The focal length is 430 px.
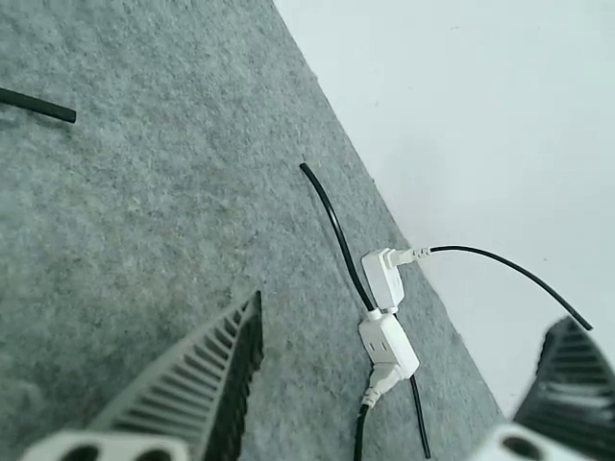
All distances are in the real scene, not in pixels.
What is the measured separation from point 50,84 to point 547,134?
386mm

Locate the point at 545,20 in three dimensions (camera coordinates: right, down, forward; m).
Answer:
(0.193, -0.171, 0.350)

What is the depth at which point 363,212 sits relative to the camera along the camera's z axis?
33.9 centimetres

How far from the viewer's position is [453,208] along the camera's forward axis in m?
0.448

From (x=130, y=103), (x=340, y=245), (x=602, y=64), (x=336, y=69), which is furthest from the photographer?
(x=336, y=69)

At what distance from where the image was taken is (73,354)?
0.141 m

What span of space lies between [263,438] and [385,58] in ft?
1.131

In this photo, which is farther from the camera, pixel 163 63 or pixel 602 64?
pixel 602 64

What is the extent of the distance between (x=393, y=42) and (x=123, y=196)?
0.318m

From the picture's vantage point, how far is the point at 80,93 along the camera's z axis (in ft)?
0.544

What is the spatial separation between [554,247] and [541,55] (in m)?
0.179

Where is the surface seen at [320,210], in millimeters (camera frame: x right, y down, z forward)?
(10, -14, 281)

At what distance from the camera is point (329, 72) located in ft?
1.375

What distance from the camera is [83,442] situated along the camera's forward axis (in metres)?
0.072

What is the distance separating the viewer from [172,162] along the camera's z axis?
193 mm

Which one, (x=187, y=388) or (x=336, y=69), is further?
(x=336, y=69)

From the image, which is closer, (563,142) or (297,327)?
(297,327)

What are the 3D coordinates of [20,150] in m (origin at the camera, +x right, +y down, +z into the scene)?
(-0.094, -0.027, 0.143)

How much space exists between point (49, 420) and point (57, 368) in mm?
15

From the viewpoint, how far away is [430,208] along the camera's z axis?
451 mm

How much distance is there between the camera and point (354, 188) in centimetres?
34.0

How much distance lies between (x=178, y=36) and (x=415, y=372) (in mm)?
269

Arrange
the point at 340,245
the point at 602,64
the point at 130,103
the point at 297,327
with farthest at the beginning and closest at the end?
1. the point at 602,64
2. the point at 340,245
3. the point at 297,327
4. the point at 130,103
